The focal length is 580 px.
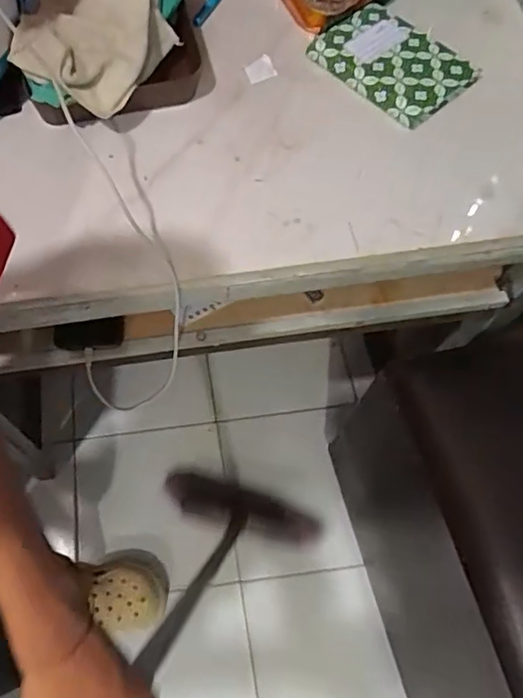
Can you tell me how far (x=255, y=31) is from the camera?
65.1 centimetres

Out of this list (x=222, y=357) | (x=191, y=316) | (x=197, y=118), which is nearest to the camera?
(x=197, y=118)

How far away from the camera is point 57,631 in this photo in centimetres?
35.6

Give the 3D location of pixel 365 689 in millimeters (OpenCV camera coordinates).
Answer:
(162, 567, 1099)

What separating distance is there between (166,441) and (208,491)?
0.436 feet

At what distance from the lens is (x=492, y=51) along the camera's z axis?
63.3 centimetres

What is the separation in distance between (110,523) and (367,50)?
0.91 meters

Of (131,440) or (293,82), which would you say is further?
(131,440)

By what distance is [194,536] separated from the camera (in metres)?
1.11

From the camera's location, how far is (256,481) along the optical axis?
1.27m

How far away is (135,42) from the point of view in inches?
21.01

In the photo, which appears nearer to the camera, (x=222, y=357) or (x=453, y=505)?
(x=453, y=505)

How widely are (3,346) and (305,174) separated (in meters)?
0.38

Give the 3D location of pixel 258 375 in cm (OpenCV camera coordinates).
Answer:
(-1.5, 5.0, 125.1)

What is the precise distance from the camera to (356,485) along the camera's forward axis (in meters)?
1.09

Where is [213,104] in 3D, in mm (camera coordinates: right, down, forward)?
(-53, -263, 597)

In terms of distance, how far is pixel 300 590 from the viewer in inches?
45.43

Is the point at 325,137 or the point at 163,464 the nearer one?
the point at 325,137

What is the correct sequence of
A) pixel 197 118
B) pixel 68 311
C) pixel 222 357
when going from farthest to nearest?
pixel 222 357 > pixel 197 118 > pixel 68 311

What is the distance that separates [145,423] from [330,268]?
76.3 cm

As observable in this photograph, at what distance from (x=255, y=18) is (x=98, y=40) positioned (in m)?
0.22

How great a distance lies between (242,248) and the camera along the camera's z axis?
0.53m

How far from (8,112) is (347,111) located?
36.1 cm
